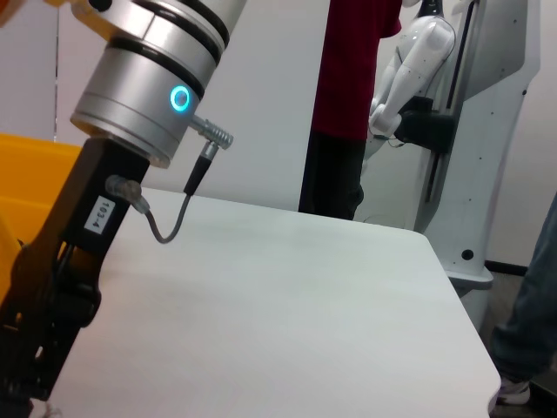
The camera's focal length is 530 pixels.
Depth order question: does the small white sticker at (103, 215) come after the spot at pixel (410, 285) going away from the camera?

No

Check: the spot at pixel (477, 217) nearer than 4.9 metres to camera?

Yes

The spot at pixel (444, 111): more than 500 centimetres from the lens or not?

No

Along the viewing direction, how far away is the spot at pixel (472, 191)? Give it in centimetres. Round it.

Roughly 200 centimetres from the viewpoint.

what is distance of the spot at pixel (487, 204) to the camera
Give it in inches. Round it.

79 inches.

